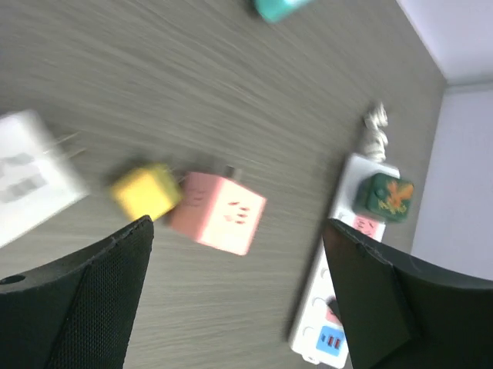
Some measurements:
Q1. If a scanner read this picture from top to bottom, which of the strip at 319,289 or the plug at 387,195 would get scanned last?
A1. the strip

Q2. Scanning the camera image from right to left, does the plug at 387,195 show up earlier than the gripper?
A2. yes

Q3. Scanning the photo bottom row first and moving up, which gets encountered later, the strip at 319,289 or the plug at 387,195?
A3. the plug

